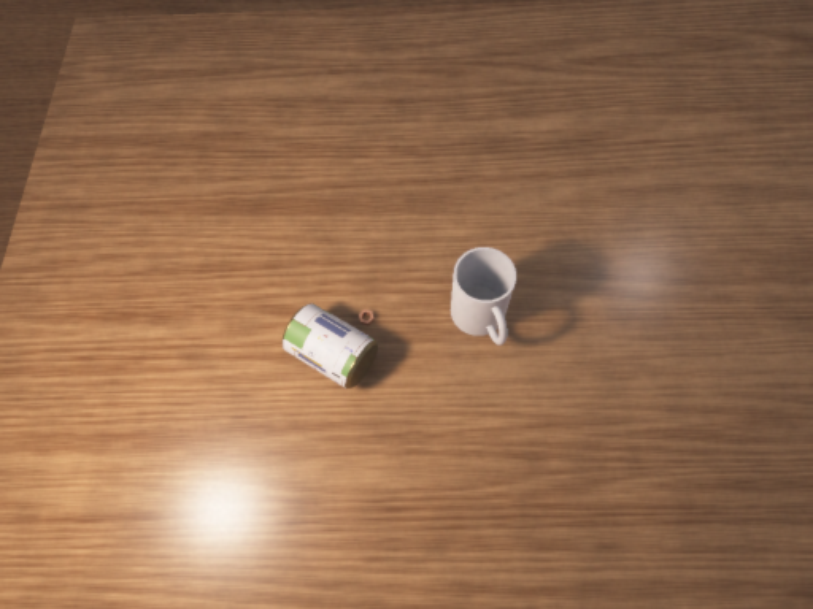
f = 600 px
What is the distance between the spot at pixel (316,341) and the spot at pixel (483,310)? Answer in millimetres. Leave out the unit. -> 217
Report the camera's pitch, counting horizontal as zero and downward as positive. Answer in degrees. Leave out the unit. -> 66
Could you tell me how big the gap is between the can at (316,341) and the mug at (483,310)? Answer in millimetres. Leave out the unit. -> 114
